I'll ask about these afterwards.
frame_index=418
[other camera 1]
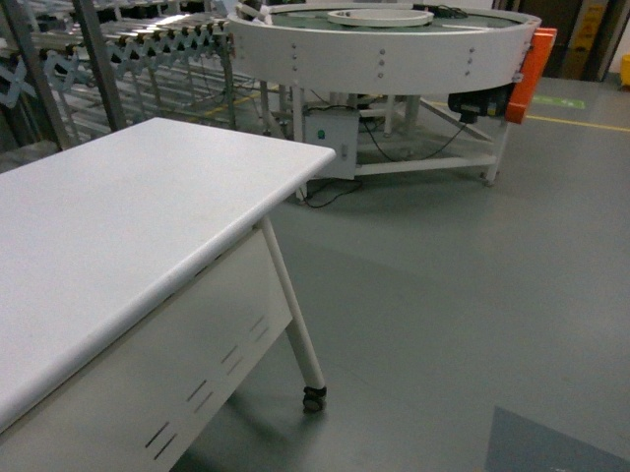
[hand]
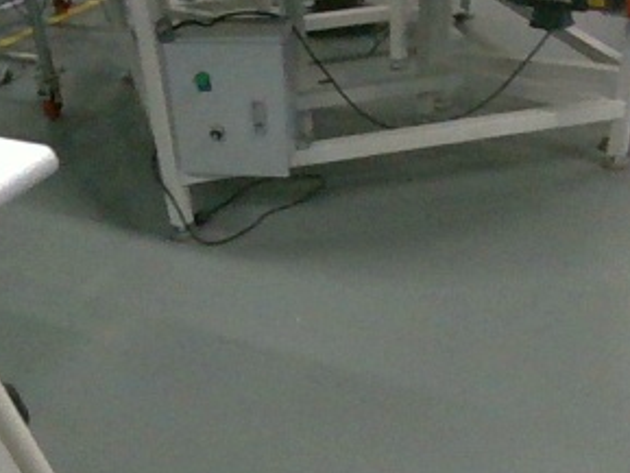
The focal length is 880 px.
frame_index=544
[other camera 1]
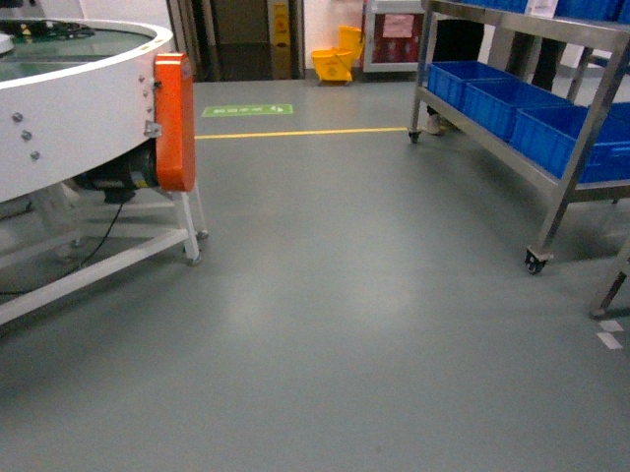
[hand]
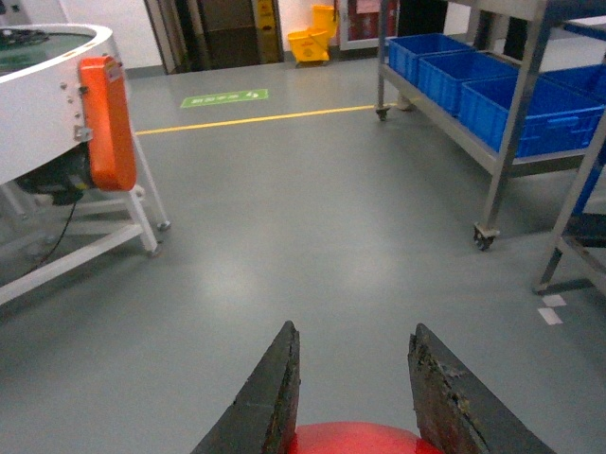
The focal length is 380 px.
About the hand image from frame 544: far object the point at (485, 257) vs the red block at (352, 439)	The point at (485, 257)
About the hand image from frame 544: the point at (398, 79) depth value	7.2 ft
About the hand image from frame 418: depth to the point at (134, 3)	6.0 ft
